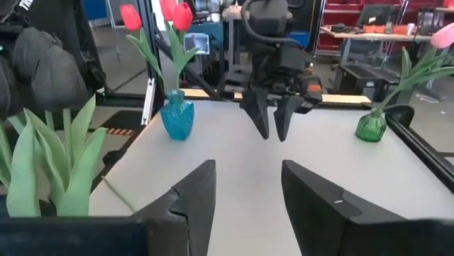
What is the lateral distance, with direction, from the gripper tips to the red tulip at (183, 13)?
1. left 3.6 inches
2. right 3.6 inches
1
The distance from the gripper fingertips to the leaf at (73, 205) is what?
1. 9.3 inches
2. 15.9 inches
3. 5.5 inches
3
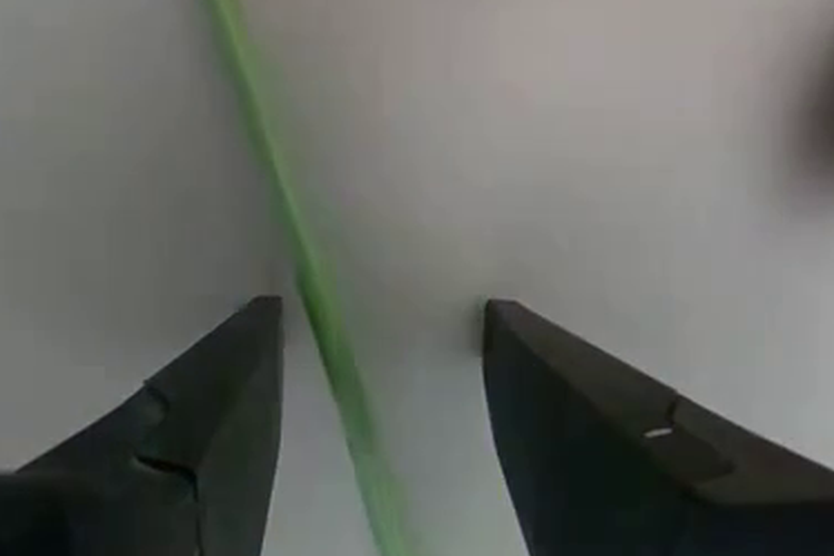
The distance from the gripper fingertips to the green stem at (391, 554) is what?
1. 1.4 inches
2. 3.1 inches
1
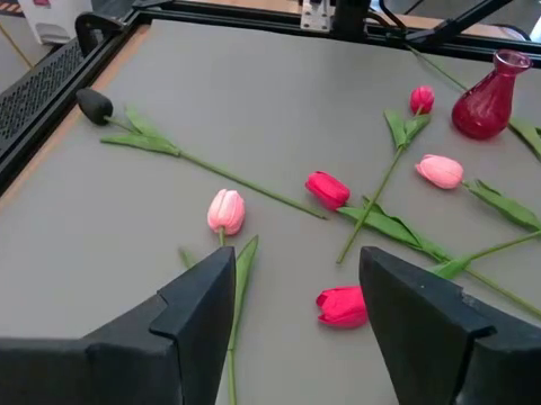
The distance from the gripper fingertips to the green stem at (185, 155) is what?
1. 28.4 inches
2. 13.1 inches
2
